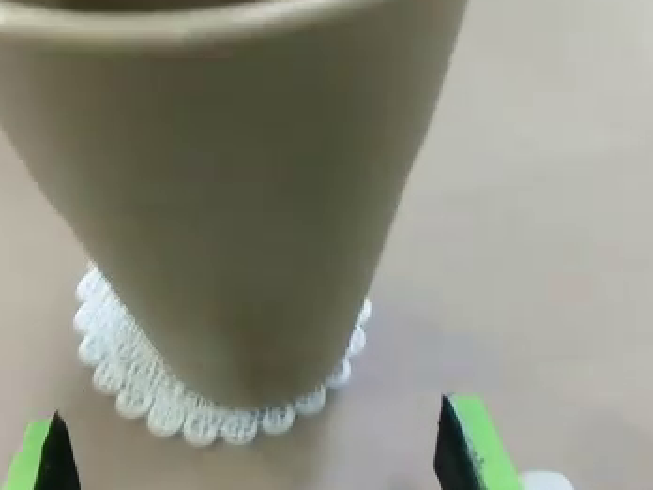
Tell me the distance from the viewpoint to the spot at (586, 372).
217 millimetres
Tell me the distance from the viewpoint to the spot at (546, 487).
113 millimetres
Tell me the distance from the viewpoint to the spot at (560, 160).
261 millimetres
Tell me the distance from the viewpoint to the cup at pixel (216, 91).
74 millimetres
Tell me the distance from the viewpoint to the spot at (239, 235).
101 millimetres
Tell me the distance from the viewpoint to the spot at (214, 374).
168 millimetres
